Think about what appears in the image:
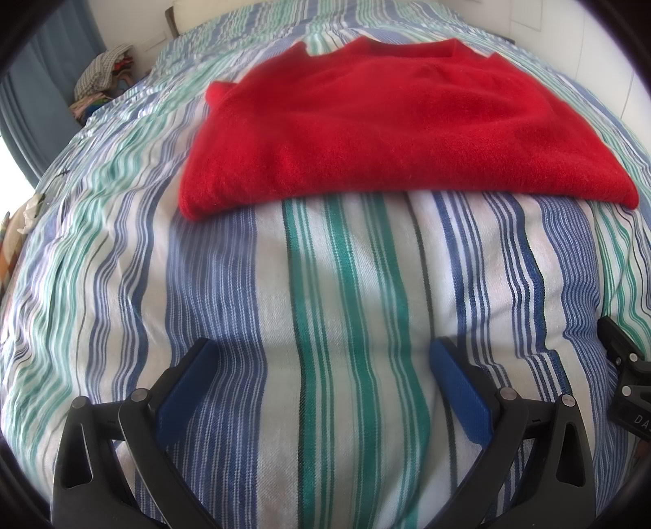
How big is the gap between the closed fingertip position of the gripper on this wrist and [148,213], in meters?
0.13

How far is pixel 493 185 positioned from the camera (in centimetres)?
10.5

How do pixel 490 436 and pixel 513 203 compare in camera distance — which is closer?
pixel 490 436

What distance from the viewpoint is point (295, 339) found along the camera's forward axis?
0.321 ft

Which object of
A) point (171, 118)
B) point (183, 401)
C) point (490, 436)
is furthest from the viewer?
point (171, 118)

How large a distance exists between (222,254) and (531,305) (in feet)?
0.49

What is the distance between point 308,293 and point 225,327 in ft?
0.13

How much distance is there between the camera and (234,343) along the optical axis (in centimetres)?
10.2

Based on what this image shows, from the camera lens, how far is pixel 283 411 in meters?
0.09

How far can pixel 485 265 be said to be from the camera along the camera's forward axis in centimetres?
9.7

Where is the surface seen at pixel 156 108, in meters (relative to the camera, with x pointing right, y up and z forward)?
(-0.271, 0.264, 0.282)

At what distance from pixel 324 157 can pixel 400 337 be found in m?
0.09

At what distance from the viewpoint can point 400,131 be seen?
11.5 centimetres

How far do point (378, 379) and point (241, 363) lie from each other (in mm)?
57

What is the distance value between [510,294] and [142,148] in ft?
1.07

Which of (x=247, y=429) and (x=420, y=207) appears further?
(x=420, y=207)

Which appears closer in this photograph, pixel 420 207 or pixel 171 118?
pixel 420 207

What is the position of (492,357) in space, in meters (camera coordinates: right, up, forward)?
(0.075, -0.039, 0.087)

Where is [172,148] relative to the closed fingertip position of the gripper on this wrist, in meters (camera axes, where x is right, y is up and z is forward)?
(-0.132, 0.141, 0.046)

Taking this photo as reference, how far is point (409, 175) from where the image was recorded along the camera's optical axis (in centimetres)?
10.6

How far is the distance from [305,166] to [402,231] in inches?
2.10

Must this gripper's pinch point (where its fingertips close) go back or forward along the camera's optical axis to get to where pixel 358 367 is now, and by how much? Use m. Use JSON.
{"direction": "back", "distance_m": 0.038}

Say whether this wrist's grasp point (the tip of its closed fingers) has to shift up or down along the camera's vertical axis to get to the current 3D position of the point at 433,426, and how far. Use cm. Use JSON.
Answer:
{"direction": "down", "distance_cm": 2.7}

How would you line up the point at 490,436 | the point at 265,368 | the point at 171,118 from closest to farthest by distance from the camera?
the point at 490,436 < the point at 265,368 < the point at 171,118

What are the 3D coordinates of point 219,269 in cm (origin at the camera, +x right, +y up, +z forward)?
(-4.9, 0.0, 11.4)

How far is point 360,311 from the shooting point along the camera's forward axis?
9.9 cm

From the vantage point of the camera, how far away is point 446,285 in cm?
10.0
